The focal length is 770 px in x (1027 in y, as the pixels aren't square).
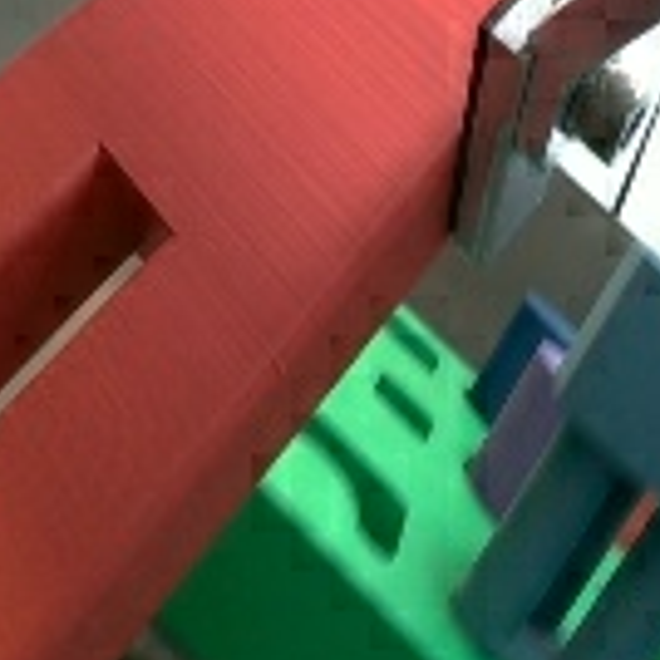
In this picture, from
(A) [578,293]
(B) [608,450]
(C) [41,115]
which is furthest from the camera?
(A) [578,293]

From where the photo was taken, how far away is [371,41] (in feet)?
0.419

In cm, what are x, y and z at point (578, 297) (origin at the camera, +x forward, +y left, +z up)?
(51.7, -16.6, 1.7)

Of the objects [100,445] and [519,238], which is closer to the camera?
[100,445]

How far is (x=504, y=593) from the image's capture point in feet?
0.758

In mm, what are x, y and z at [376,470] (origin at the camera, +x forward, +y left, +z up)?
(273, -16, -36)

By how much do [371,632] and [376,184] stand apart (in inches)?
5.07

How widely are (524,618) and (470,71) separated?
0.147 m

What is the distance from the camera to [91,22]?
13.1 cm

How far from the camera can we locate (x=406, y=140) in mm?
121

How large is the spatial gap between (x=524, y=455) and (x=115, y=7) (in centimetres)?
21.9

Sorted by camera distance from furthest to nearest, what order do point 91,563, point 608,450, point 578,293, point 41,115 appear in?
point 578,293 → point 608,450 → point 41,115 → point 91,563

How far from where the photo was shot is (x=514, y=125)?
117mm

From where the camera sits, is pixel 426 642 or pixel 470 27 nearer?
pixel 470 27

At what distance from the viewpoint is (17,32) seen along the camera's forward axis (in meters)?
0.401

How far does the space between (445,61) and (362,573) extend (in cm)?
12.9

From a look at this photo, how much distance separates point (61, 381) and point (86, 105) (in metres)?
0.037

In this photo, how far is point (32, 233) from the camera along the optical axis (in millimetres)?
120

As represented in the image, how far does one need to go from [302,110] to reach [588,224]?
43.6 cm

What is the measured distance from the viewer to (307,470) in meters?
0.241

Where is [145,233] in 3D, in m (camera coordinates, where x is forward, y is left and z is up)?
(0.127, 0.031, 0.012)

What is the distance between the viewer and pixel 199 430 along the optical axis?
4.20 inches

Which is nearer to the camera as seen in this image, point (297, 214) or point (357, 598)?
point (297, 214)
